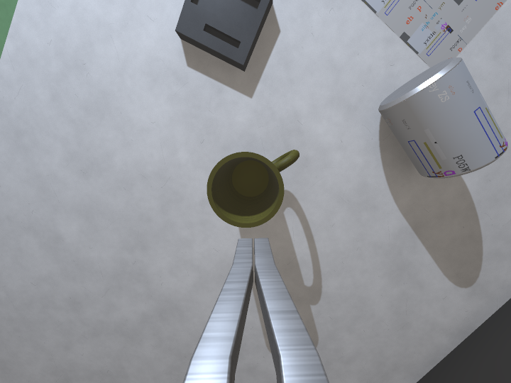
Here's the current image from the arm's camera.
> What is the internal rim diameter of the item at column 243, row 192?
6cm.
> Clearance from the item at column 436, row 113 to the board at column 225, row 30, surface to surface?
17cm.
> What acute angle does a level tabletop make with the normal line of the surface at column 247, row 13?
90 deg.
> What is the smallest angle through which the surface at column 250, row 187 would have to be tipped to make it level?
0 deg.
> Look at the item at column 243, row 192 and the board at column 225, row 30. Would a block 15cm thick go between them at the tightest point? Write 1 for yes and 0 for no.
0
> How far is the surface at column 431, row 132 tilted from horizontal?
48 deg.
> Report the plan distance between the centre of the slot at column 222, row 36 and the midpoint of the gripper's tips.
20cm.
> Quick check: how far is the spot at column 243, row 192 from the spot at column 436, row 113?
23cm.
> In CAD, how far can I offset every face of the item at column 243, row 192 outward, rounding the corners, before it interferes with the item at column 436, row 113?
11cm.
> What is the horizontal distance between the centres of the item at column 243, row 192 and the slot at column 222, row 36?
18cm.
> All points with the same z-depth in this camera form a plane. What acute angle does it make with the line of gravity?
79 deg.
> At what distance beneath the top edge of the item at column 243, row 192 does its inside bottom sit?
9cm.
